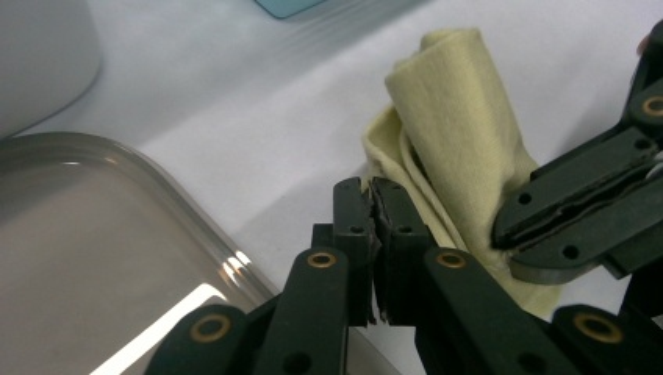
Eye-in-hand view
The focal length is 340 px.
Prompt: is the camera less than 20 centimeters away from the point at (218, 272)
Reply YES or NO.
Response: YES.

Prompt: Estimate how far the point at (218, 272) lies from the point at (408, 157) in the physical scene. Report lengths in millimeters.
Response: Around 63 millimeters.

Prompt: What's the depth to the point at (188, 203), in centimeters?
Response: Around 10.4 centimeters.

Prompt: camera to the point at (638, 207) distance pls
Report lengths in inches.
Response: Around 2.9 inches.

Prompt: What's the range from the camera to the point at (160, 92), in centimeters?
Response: Around 12.2 centimeters.

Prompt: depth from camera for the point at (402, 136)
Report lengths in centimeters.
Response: Around 9.6 centimeters.

